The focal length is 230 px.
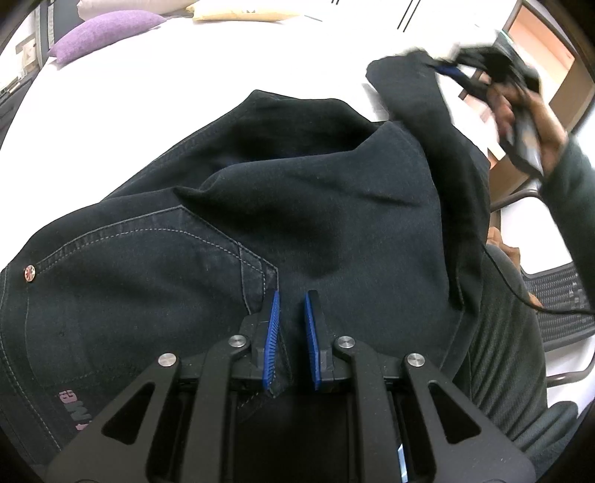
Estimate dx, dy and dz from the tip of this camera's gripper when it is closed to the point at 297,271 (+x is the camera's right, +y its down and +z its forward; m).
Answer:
(0.003, -0.016, 0.005)

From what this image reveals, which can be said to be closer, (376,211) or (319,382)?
(319,382)

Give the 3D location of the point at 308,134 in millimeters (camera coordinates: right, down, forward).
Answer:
(12, -85, 170)

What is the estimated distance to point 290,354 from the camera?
11.0 cm

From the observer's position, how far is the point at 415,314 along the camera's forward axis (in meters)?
0.138

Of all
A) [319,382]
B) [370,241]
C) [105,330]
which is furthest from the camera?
[370,241]

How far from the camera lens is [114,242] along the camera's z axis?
110 mm

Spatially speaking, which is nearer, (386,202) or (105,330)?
(105,330)

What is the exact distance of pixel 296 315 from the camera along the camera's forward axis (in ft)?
0.399

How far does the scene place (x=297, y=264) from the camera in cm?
13.7

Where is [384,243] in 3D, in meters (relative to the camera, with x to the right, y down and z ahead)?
(0.062, 0.002, 0.147)

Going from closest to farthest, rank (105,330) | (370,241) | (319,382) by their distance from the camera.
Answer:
(319,382)
(105,330)
(370,241)

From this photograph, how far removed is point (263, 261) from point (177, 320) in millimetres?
62

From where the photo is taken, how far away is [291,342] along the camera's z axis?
113 mm

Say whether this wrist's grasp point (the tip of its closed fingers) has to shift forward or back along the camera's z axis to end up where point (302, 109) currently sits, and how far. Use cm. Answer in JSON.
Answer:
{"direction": "forward", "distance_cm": 3.8}

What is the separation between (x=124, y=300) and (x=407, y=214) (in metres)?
0.200

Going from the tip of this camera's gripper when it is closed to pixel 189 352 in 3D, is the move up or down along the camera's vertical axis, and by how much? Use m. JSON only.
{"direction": "down", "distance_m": 0.026}

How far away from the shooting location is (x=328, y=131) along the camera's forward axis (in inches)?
6.80

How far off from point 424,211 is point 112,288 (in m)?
0.225

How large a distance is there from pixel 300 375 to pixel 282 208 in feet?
0.316

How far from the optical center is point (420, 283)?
144mm

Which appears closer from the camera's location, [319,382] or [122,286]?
[319,382]

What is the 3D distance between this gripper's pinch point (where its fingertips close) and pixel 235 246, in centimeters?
4.6

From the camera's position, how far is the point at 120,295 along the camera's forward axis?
10.5cm

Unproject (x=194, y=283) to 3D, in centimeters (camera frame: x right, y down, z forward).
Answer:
(-5.6, 2.5, 12.1)

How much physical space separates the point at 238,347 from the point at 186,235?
80mm

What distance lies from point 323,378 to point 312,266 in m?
0.078
